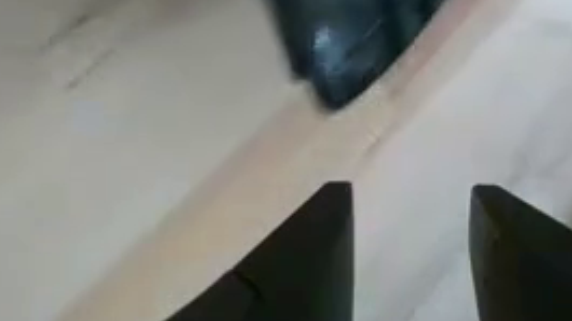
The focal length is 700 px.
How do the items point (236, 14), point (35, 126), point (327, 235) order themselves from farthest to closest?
1. point (236, 14)
2. point (35, 126)
3. point (327, 235)

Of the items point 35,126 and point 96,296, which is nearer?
point 35,126

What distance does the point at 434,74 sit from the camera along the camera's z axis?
0.23 meters

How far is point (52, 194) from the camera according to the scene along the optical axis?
0.16 meters

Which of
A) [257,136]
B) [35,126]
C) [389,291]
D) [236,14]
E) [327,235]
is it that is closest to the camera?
[327,235]

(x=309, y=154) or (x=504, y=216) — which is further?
(x=309, y=154)

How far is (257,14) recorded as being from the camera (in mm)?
173

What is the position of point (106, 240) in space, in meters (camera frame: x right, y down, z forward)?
(-0.041, 0.018, 0.171)

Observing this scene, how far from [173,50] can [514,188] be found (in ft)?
0.66

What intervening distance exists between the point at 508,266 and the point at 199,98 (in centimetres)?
10.2

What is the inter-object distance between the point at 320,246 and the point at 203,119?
0.321 feet

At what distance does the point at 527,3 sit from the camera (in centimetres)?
25.8

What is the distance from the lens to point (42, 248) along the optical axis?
16.0 cm

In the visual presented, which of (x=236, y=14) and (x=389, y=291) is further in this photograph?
(x=389, y=291)

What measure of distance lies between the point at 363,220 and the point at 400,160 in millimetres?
24

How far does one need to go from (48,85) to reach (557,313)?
0.11m

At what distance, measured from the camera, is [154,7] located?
153 millimetres

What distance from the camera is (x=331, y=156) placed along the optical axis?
214mm

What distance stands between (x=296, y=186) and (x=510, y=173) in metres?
0.13

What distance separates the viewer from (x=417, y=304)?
0.29 m

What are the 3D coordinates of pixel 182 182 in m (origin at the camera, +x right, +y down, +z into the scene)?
(-0.025, 0.005, 0.179)

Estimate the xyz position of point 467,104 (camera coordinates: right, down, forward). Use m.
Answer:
(0.068, -0.021, 0.257)

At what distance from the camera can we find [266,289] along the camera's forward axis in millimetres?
72
